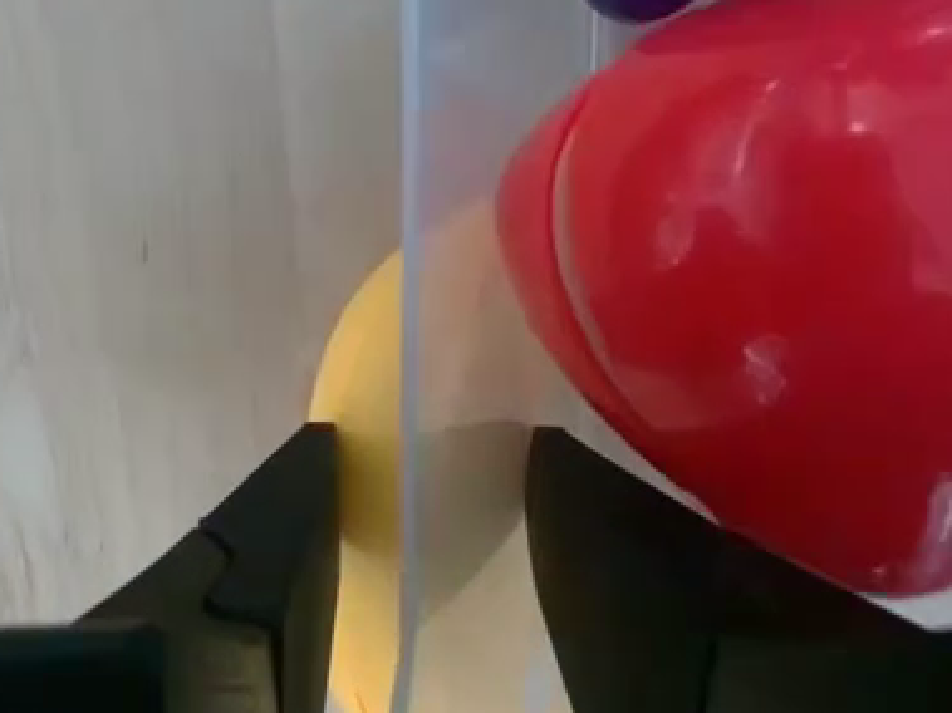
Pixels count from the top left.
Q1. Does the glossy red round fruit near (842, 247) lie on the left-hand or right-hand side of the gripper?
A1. right

